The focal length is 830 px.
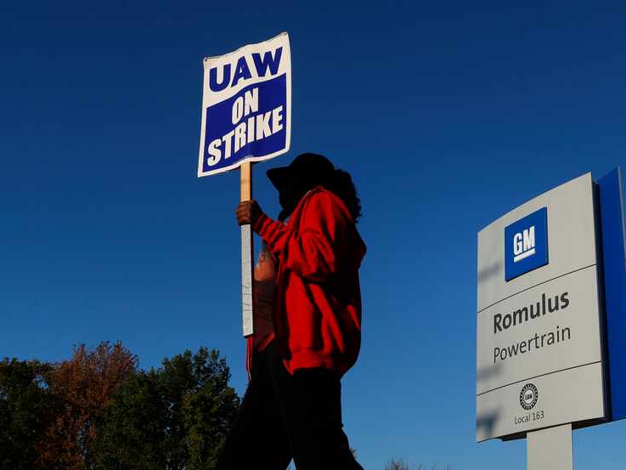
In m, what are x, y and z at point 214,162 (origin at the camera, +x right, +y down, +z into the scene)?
(-0.47, -0.35, 3.95)

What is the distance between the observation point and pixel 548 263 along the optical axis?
12.0 m

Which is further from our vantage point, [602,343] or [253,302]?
[602,343]

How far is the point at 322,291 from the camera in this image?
3.12 metres

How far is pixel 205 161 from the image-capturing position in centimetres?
401

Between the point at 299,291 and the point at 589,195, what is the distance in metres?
9.36

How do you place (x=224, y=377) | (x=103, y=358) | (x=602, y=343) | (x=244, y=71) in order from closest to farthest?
1. (x=244, y=71)
2. (x=602, y=343)
3. (x=224, y=377)
4. (x=103, y=358)

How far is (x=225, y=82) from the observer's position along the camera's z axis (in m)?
4.06

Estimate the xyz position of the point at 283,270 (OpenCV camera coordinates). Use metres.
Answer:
(-0.12, 0.14, 3.25)

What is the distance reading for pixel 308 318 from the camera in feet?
10.0

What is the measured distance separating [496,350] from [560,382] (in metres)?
1.70

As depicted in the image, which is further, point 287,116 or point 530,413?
point 530,413

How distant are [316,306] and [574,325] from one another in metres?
8.84

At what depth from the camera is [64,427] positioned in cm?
4161

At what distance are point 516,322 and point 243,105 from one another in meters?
9.50

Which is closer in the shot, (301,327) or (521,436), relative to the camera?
(301,327)

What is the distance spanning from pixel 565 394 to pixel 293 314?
8994 mm

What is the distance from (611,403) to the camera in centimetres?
1046

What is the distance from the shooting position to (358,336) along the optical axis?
3121 millimetres

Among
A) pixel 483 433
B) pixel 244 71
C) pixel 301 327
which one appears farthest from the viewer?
pixel 483 433

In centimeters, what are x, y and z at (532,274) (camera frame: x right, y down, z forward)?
(327, 59, 1231)

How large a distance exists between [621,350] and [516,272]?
8.42 feet

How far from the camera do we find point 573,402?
11.0 meters
